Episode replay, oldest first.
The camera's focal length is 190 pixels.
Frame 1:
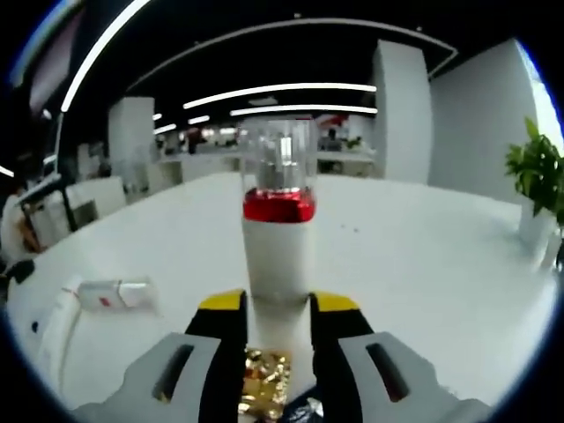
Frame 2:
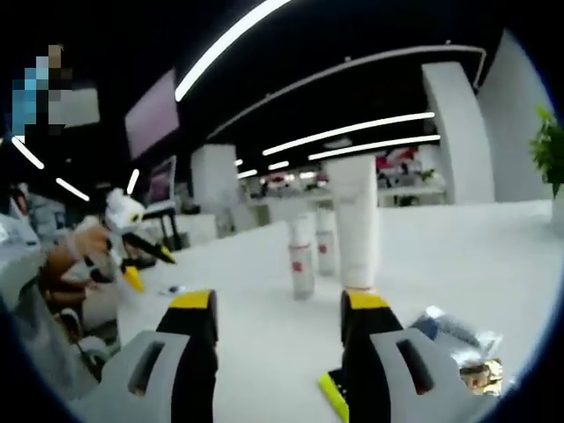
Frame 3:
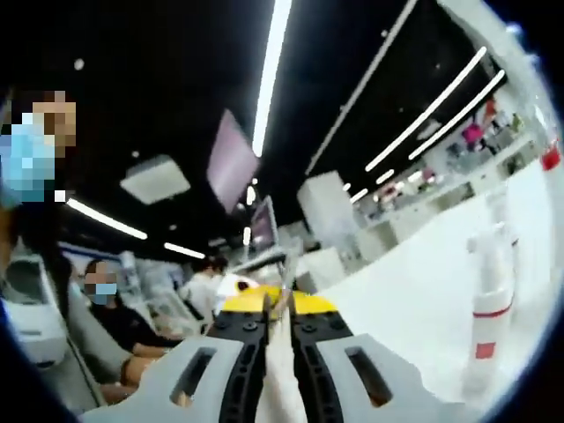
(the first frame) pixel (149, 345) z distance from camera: 0.11 m
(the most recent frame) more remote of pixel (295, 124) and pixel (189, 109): pixel (295, 124)
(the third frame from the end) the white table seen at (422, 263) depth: 0.21 m
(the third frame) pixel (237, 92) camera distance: 2.01 m
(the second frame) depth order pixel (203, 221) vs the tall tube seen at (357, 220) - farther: pixel (203, 221)
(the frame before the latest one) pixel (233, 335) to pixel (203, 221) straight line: 2.17 m
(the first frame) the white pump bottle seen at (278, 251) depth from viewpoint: 0.09 m
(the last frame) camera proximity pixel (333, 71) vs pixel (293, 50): pixel (293, 50)
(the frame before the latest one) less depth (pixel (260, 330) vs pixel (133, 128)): pixel (260, 330)
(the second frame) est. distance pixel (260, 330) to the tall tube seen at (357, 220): 0.18 m
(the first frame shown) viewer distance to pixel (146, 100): 2.66 m
